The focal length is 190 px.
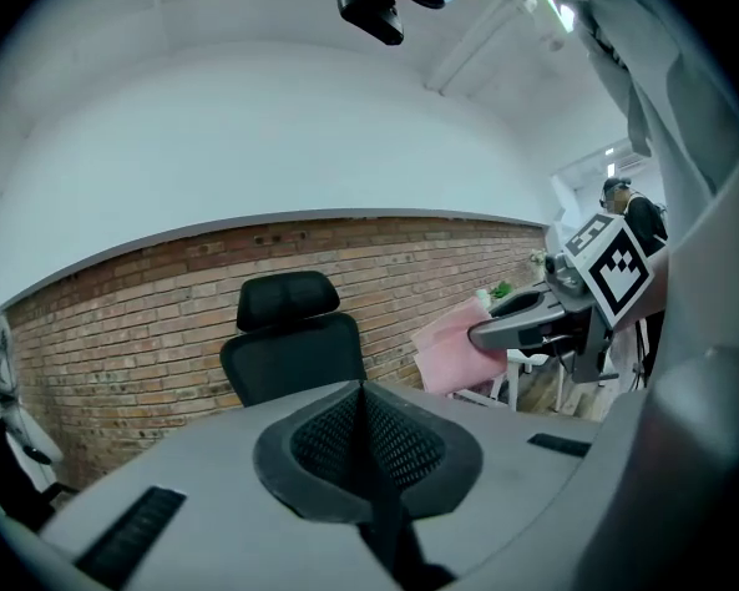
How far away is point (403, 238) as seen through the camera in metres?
1.133

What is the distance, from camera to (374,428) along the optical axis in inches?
3.56

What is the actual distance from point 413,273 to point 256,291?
86.7 centimetres

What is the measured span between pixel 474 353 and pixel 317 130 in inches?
48.24

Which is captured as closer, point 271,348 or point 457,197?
point 271,348

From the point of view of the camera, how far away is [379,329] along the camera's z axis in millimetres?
1010

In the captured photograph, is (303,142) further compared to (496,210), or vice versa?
(496,210)

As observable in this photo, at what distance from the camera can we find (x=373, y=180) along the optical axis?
92.2 cm

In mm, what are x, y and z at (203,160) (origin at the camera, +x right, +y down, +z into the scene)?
(-787, -649, 583)

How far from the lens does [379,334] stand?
3.305 ft

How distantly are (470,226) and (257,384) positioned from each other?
1.764 metres

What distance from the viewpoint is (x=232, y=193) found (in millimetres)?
646

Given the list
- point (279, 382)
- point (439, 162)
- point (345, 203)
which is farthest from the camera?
point (439, 162)

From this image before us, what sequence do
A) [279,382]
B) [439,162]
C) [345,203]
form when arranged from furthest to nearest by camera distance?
[439,162]
[345,203]
[279,382]

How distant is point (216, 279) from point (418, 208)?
112.8 cm

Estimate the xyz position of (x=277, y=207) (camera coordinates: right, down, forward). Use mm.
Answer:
(-404, -389, 725)

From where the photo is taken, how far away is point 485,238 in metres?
1.506

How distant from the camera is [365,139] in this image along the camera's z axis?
3.006ft

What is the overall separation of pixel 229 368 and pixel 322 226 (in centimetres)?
78.0

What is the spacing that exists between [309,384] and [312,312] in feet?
0.961

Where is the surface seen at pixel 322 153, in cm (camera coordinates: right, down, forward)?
(-23.9, -73.9, 81.7)

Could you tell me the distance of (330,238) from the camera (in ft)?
3.108

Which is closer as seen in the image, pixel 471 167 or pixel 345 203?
pixel 345 203
